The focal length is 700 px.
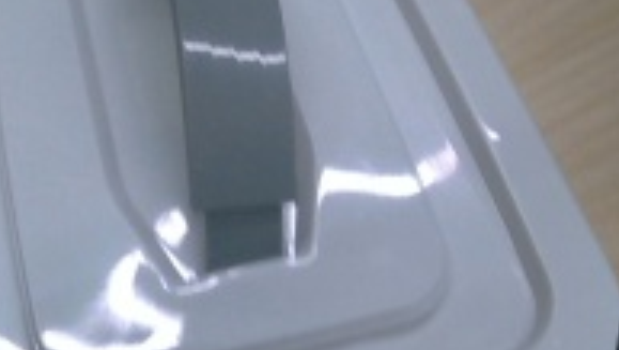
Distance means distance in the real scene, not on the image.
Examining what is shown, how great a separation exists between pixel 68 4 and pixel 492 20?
0.126 m

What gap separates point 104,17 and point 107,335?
9.5 cm

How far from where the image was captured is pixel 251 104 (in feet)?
0.489

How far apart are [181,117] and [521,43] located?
0.106 meters

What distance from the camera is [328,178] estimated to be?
0.571ft

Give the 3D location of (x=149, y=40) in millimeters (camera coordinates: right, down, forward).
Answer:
(-45, -37, 194)

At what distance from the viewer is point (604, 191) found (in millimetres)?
192

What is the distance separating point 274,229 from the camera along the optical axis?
0.516ft

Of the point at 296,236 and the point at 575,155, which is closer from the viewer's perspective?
the point at 296,236

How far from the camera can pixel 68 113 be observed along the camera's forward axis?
0.579ft

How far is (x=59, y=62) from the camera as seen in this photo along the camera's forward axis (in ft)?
0.611

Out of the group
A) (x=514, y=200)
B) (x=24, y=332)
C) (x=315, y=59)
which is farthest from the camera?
(x=315, y=59)

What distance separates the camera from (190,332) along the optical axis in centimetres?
14.8

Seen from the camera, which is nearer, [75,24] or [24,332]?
[24,332]

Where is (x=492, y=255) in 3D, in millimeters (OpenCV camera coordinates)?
(43, 20, 170)

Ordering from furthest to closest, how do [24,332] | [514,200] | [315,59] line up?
[315,59] > [514,200] > [24,332]

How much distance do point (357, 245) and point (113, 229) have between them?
5.7 cm

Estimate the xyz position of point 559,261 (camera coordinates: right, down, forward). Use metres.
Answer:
(0.058, 0.021, 0.167)

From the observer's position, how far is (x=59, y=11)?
0.646ft

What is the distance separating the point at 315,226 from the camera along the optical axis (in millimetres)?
166

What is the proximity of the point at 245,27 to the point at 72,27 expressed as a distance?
68mm
